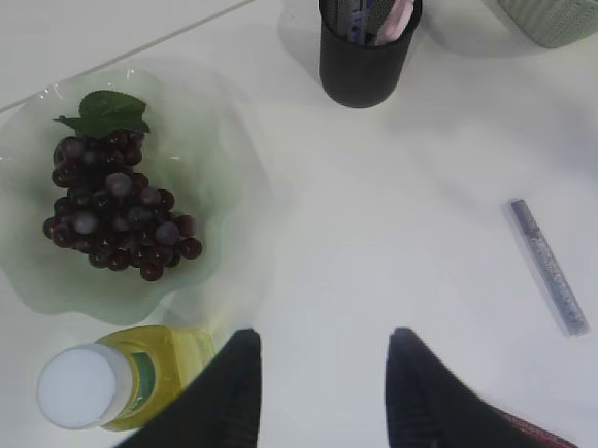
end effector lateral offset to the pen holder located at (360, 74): Right 3.6 centimetres.
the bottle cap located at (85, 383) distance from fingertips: 17.3 centimetres.
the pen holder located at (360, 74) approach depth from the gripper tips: 36.0 centimetres.
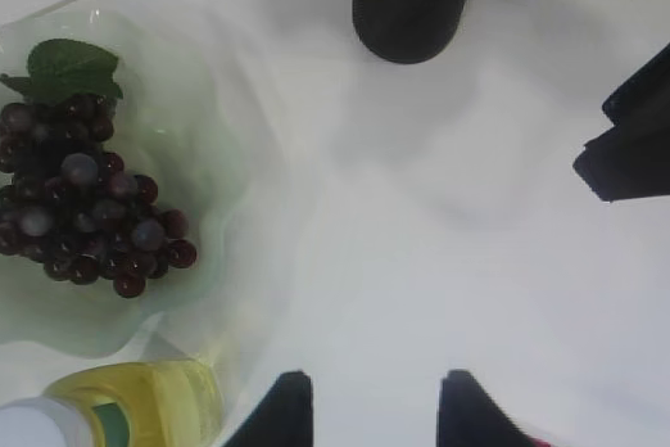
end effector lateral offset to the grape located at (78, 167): Left 16.5 centimetres.
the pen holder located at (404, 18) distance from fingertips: 34.2 centimetres.
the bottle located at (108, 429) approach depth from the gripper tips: 11.3 centimetres.
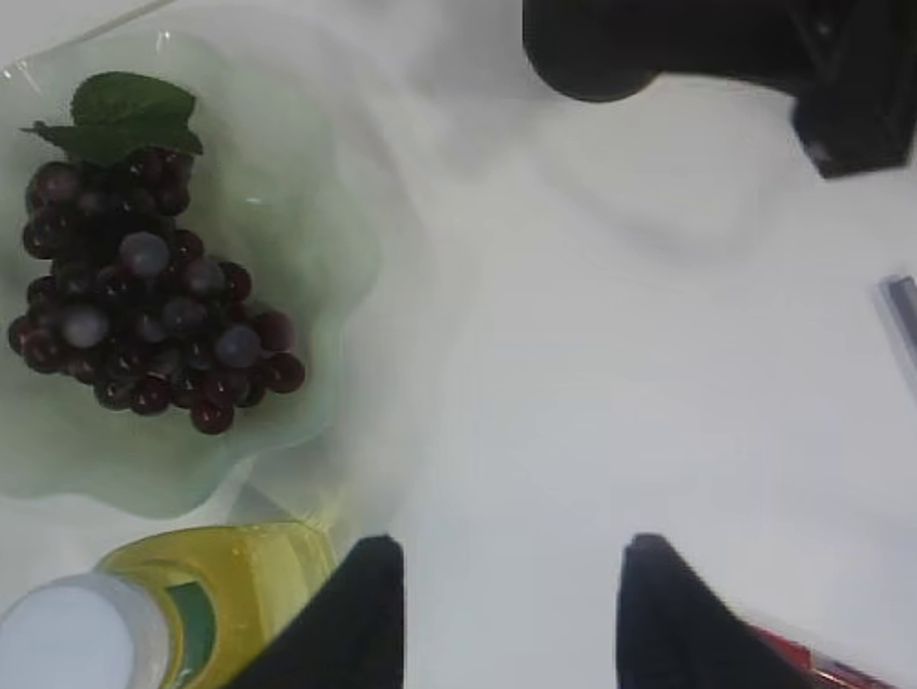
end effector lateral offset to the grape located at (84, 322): Left 17.1 centimetres.
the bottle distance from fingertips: 14.9 centimetres.
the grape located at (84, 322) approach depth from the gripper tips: 24.8 centimetres.
